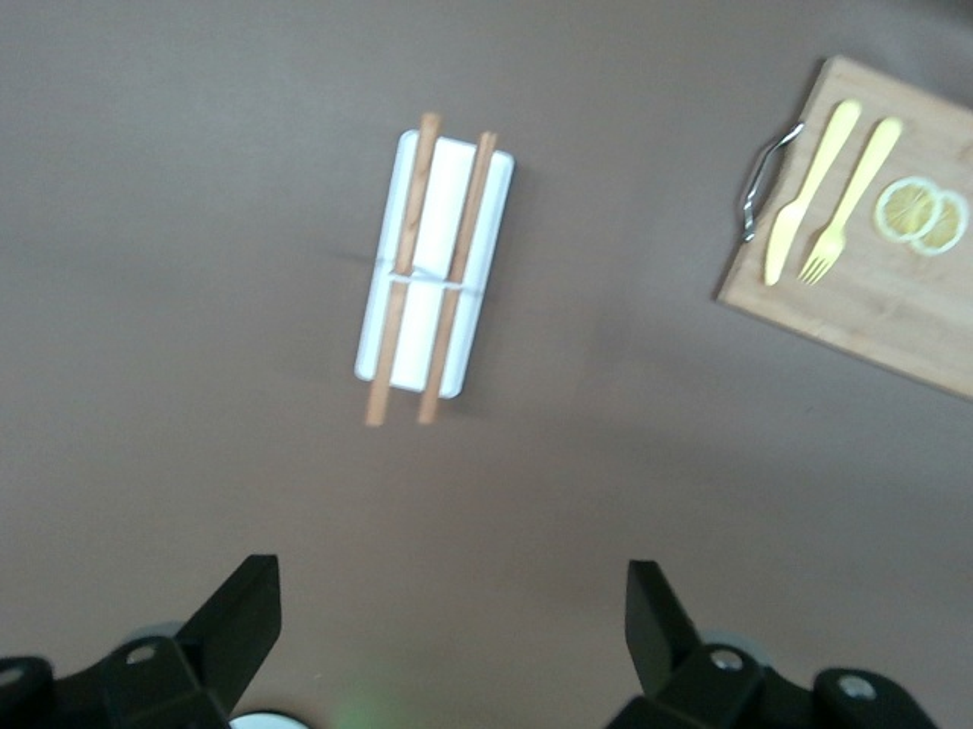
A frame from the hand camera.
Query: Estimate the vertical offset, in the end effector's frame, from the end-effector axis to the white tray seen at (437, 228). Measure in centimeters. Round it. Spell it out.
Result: sixteen centimetres up
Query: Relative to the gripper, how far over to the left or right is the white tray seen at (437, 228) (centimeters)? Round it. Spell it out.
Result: four centimetres left
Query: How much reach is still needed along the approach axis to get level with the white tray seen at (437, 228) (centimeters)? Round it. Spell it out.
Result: thirty-seven centimetres
